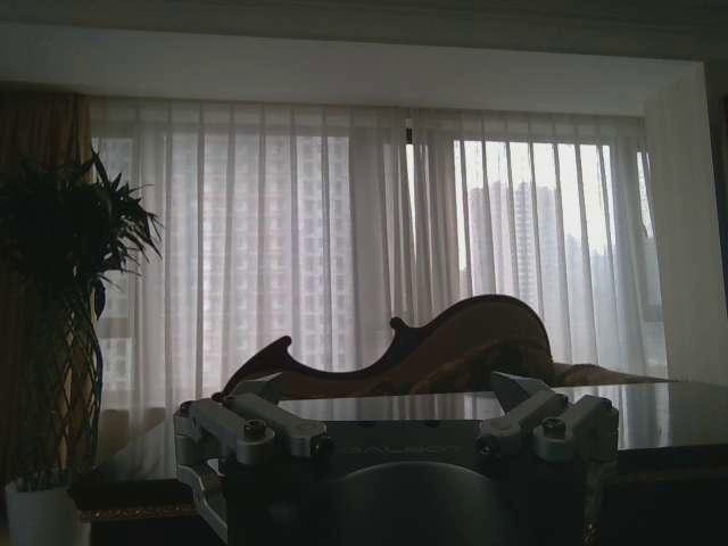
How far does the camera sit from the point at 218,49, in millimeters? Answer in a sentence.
The point at 218,49 lies at roughly 2082 mm from the camera.
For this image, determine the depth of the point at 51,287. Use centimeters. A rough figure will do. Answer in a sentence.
From where the picture was taken, the point at 51,287 is about 189 cm away.
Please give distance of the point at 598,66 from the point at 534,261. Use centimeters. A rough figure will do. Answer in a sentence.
A straight line from the point at 598,66 to the point at 534,261 would be 122 cm long.
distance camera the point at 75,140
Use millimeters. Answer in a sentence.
The point at 75,140 sits 2542 mm from the camera.
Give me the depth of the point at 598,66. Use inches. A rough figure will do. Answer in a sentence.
The estimated depth of the point at 598,66 from the camera is 90 in.
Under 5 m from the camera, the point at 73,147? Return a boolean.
True
